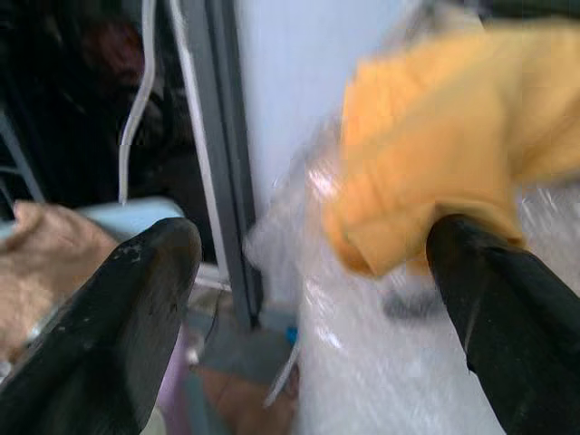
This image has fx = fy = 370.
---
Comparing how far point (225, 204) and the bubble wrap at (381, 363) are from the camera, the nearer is the bubble wrap at (381, 363).
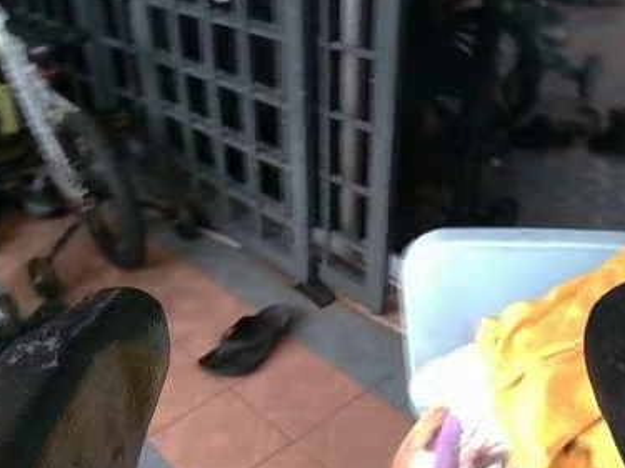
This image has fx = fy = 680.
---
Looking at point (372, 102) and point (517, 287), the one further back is point (372, 102).
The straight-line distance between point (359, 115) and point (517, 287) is 802 mm.
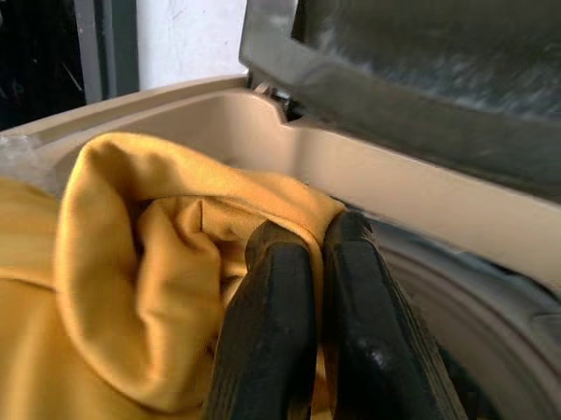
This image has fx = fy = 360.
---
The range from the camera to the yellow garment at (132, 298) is 87 mm.
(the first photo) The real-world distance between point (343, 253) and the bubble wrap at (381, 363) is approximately 136 mm.
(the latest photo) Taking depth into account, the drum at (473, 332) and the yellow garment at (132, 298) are 345 mm apart.
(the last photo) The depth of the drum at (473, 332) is 335 mm.
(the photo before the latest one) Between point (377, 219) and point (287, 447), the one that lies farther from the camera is point (377, 219).
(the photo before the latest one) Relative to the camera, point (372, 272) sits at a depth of 1349 mm.
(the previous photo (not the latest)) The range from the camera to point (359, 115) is 1263 mm.
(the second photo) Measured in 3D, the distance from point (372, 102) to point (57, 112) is 746 mm.
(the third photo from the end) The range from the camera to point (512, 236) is 88 mm.
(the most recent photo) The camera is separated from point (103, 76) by 639 mm.
